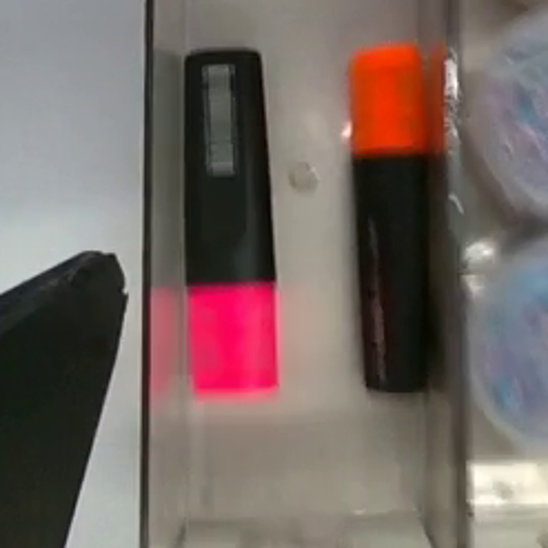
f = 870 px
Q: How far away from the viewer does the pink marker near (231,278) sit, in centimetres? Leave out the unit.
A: 25.4
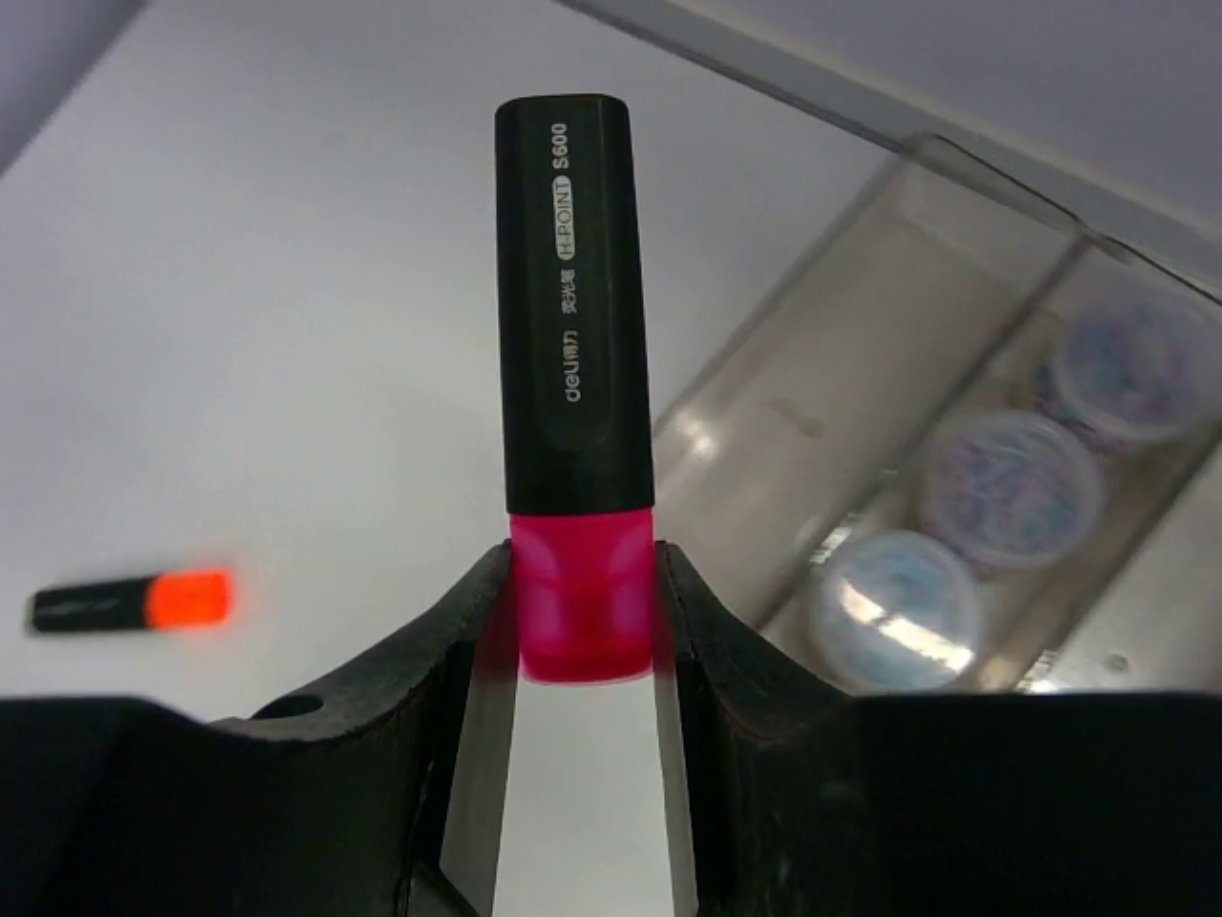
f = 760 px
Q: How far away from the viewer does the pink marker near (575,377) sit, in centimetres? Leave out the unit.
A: 12.6
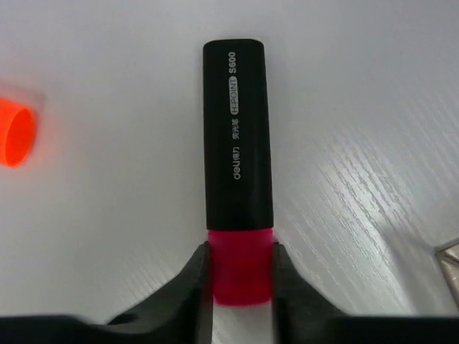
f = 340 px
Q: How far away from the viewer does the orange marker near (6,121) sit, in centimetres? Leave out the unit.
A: 13.2
